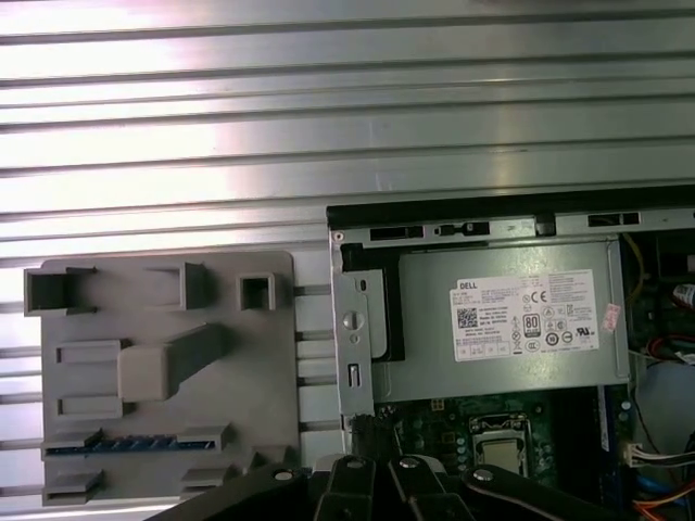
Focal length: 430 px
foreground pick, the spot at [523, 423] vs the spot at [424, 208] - the spot at [424, 208]
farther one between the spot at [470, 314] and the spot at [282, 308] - the spot at [282, 308]
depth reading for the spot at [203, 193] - 382 millimeters
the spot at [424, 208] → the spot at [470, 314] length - 60 millimeters
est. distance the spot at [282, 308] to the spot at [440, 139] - 207 millimeters
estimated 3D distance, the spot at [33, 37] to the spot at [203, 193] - 212 millimeters
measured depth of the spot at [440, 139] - 388 millimeters
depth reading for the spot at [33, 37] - 385 millimeters
